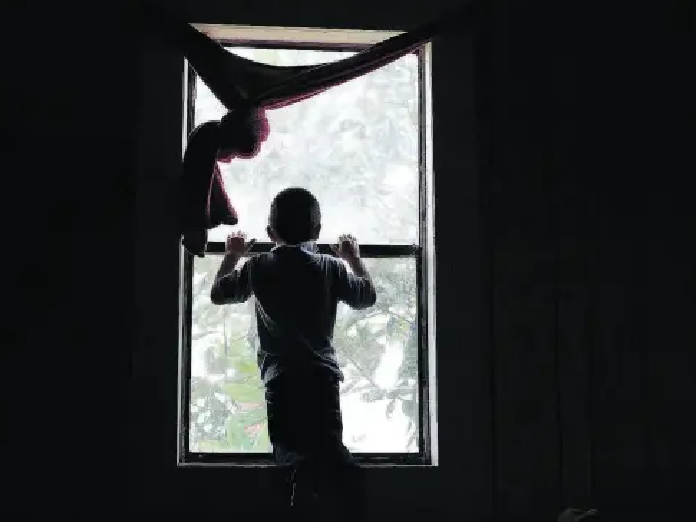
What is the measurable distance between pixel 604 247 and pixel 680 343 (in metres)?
0.43

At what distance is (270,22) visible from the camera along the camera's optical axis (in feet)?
11.8

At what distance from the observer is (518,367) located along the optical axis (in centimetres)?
354

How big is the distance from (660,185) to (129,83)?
6.37ft

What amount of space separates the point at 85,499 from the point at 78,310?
2.05 feet

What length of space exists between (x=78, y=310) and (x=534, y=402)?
1595 millimetres

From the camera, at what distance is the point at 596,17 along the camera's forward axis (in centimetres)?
376

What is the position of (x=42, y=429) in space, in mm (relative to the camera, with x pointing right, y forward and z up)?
(-1013, 3376, -559)

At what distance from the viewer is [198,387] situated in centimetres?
353

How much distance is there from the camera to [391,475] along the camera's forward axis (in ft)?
11.2

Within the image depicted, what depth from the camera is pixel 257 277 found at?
3.41m

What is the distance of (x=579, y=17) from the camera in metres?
3.75

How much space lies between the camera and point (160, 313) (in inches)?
135

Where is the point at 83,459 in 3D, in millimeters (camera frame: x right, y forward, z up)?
(-872, 3362, -656)

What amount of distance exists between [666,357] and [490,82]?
3.84 feet

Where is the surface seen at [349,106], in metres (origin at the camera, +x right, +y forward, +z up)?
(0.01, 3.69, 0.56)

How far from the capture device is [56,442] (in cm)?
337

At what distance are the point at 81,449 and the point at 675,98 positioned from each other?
2450 mm
